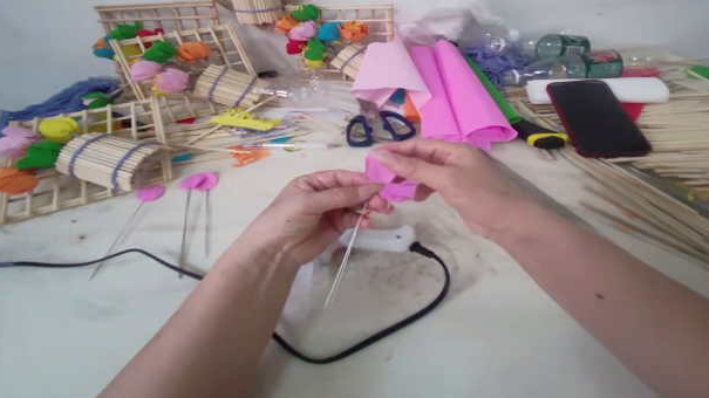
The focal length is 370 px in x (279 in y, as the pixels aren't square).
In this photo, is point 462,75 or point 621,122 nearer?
point 621,122

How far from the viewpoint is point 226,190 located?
0.466 m

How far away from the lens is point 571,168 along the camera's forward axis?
1.436 ft

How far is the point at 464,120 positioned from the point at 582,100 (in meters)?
0.174

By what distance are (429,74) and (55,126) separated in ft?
1.744

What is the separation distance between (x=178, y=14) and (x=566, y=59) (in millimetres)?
676

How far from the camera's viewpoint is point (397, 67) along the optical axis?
0.491 meters

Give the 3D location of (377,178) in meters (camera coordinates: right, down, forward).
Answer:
(0.018, -0.021, 0.292)

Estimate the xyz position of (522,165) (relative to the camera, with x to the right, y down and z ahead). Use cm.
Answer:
(20.6, -5.3, 45.4)

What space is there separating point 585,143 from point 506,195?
0.289 meters

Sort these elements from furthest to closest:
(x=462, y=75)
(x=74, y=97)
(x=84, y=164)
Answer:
(x=74, y=97)
(x=462, y=75)
(x=84, y=164)

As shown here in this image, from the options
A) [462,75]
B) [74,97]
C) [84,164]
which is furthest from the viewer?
[74,97]

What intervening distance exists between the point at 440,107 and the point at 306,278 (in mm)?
321

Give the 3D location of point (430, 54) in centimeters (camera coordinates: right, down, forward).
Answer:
(12.7, -30.6, 54.4)

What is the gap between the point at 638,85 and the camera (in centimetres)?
47.4

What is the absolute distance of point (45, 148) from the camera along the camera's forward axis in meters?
0.443

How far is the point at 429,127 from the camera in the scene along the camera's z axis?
0.473m

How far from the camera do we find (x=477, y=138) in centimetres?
45.8

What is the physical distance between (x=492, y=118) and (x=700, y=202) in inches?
9.09

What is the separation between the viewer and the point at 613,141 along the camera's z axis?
1.447ft

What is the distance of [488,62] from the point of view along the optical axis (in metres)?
0.557

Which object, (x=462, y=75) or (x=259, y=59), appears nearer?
(x=462, y=75)
